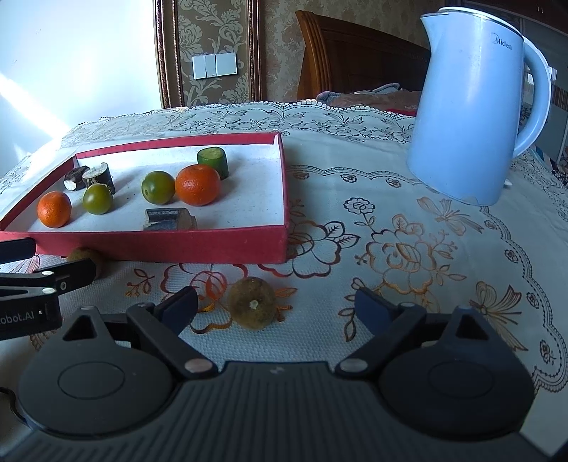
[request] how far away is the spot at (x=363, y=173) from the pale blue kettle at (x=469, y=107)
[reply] approximately 6.0 in
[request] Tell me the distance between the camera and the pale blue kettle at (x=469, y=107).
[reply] approximately 8.3 in
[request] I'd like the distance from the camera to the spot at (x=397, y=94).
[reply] approximately 46.2 in
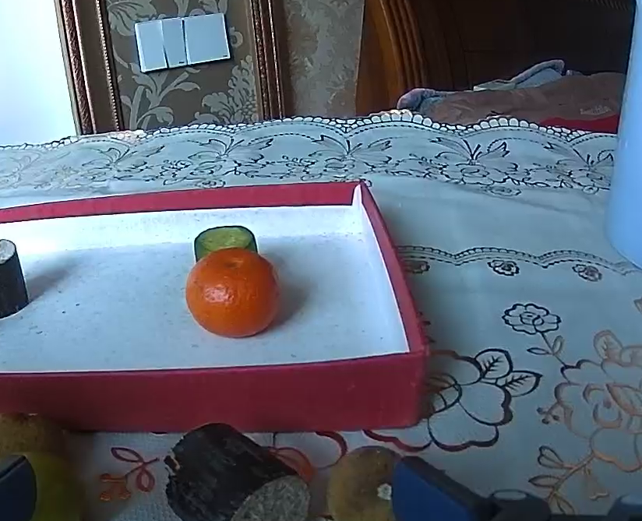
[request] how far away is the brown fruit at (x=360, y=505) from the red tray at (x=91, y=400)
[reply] approximately 4.1 in
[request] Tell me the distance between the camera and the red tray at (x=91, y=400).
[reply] approximately 7.6 in
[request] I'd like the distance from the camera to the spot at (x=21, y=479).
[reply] approximately 4.1 in
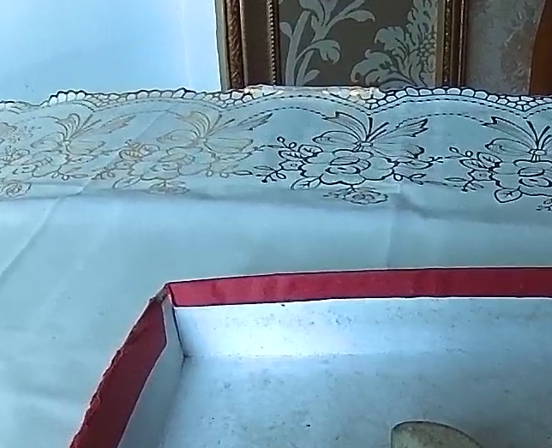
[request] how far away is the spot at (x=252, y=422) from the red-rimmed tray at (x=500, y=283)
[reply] approximately 4.1 in
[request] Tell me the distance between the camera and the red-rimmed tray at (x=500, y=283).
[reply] approximately 9.0 in
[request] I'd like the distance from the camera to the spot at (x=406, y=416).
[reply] approximately 8.2 in
